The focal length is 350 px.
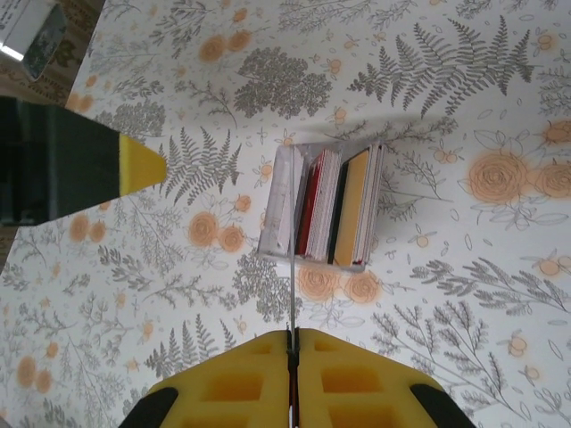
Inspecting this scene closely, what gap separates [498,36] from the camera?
304 mm

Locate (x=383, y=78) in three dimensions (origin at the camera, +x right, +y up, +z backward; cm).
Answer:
(9.4, 13.4, -34.2)

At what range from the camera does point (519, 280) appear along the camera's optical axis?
25.9cm

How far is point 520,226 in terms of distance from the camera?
0.267m

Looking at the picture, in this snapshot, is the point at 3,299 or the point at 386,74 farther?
the point at 3,299

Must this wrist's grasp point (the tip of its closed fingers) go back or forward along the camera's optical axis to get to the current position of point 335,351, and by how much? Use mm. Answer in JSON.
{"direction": "back", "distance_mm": 17}

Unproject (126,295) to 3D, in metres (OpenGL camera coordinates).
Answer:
(-0.196, -0.099, -0.419)

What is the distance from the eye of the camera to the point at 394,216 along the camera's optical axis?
30.8 cm

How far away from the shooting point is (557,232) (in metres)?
0.256

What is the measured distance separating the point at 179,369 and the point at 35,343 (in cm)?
25.3

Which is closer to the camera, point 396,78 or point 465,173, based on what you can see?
point 465,173

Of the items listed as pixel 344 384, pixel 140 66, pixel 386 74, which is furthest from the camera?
pixel 140 66

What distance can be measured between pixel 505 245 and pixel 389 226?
90 millimetres

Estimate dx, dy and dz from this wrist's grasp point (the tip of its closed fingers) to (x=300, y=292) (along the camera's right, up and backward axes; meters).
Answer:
(0.010, -0.039, -0.236)

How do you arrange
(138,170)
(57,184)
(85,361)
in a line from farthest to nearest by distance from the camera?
(85,361) → (138,170) → (57,184)

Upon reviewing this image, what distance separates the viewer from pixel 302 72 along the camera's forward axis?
0.382 meters

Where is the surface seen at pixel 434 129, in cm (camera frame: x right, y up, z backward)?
(13.1, 7.5, -31.0)

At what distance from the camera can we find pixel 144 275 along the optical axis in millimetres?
414

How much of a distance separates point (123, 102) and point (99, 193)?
0.373m

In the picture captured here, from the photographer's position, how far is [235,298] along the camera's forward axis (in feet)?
1.170

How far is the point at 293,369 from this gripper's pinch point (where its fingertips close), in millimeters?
23

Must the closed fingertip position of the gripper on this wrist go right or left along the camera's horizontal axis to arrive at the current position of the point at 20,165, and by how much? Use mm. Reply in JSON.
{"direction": "left", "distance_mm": 140}

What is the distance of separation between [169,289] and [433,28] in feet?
1.261

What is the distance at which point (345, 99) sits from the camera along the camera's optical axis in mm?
354

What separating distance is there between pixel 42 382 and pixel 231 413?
0.532m

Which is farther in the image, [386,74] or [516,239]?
[386,74]

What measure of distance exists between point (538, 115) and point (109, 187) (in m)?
0.320
